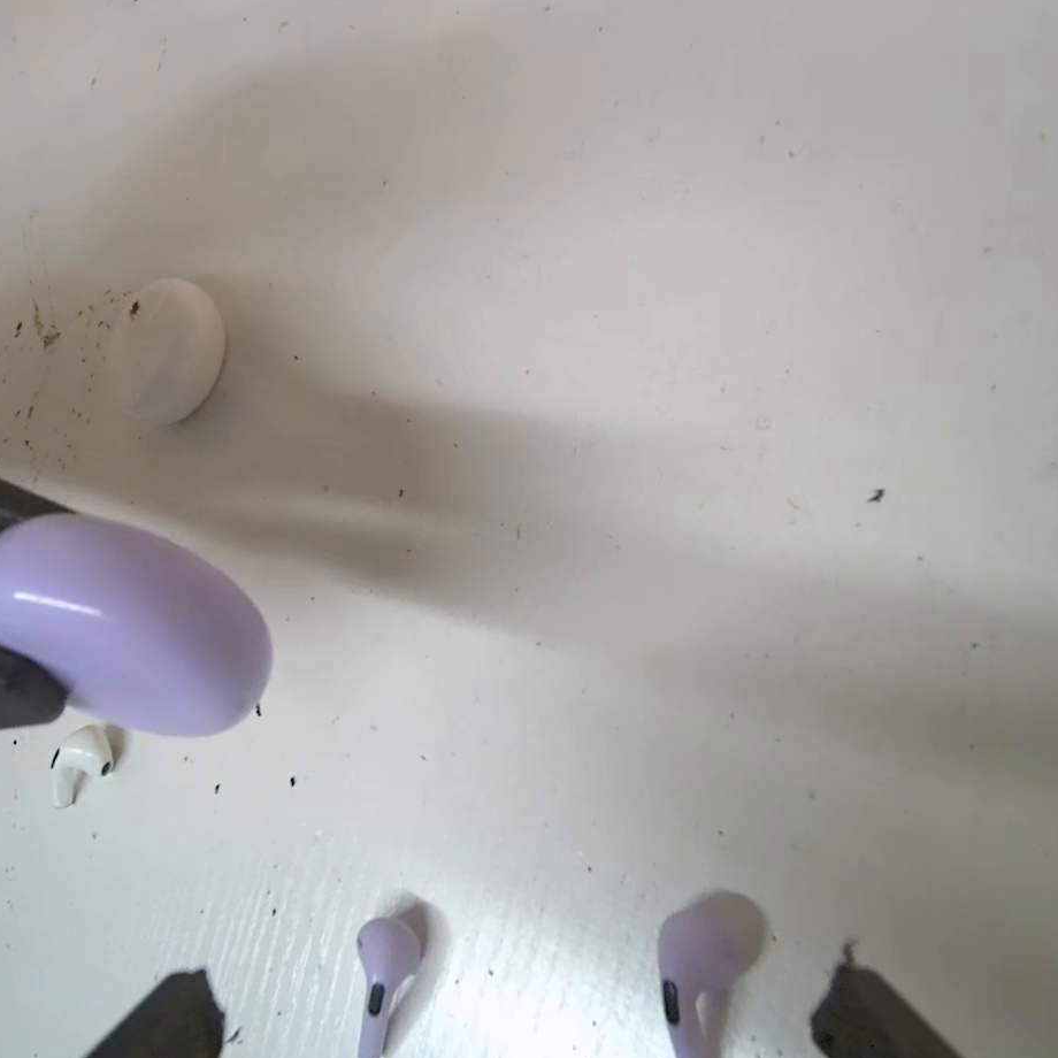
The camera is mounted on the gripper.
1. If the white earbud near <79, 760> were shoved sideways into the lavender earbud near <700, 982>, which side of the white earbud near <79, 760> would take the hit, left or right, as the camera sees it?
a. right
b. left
a
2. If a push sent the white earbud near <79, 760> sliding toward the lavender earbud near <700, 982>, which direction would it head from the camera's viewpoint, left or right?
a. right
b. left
a
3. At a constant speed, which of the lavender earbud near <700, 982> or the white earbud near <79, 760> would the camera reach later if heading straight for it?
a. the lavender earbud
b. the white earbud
b
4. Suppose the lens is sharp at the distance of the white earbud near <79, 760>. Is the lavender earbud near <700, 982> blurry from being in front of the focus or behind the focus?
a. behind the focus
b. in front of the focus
b
